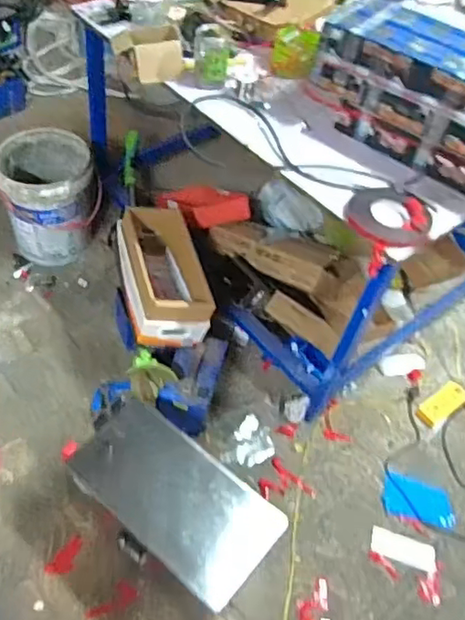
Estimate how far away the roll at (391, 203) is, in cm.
118.0
